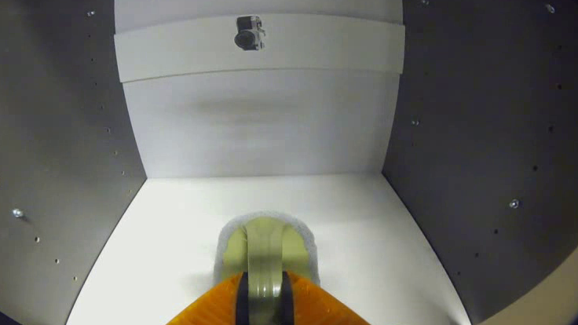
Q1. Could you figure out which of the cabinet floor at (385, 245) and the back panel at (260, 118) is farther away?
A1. back panel

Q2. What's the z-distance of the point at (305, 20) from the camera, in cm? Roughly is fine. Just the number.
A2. 25

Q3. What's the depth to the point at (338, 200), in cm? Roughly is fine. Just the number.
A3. 31

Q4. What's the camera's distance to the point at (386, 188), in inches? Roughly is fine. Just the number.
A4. 13

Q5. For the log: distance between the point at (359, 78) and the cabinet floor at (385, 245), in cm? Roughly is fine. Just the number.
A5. 22

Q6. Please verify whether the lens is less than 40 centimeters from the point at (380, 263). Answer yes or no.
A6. Yes

